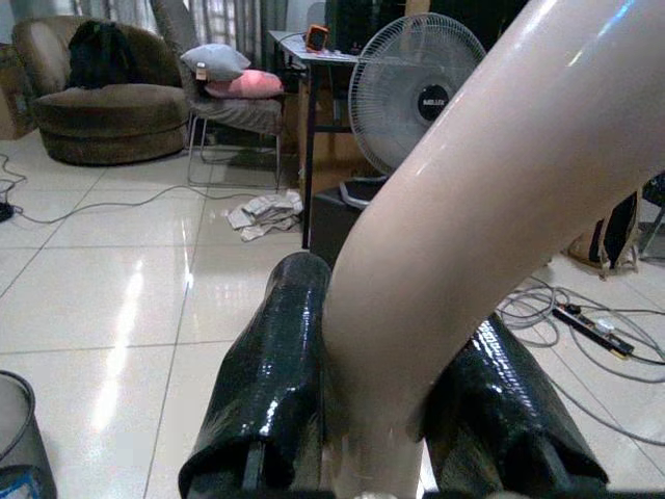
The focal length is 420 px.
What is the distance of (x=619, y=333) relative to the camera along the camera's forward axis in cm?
129.3

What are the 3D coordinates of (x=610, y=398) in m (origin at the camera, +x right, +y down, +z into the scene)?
(0.704, 0.390, 1.077)

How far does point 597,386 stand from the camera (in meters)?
1.109

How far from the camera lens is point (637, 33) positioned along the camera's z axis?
0.074 meters

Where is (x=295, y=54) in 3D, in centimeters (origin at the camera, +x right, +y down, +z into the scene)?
(-12.2, -60.5, 133.6)

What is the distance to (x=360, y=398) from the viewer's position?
0.217 ft

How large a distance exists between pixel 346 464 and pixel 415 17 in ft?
3.831

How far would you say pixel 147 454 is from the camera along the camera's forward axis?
0.856m

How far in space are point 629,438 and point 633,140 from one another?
1.196 metres

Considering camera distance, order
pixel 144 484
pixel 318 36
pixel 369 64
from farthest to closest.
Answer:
pixel 318 36
pixel 369 64
pixel 144 484

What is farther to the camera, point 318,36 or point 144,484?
point 318,36

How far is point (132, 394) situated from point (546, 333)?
1142 millimetres

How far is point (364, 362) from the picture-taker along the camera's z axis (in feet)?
0.206

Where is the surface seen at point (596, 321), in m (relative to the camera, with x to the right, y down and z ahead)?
(0.824, 0.239, 1.323)

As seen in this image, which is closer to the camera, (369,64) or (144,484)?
(144,484)

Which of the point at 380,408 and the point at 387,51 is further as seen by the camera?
the point at 387,51

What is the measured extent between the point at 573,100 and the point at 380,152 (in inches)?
42.87

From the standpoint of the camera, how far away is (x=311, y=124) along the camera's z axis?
4.369 ft

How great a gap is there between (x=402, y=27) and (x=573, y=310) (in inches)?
39.19

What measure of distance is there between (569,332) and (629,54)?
140.8 cm

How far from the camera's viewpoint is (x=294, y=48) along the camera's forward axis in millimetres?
1467

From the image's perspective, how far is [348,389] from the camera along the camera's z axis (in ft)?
0.216

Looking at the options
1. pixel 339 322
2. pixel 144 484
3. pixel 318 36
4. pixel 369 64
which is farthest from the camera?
pixel 318 36
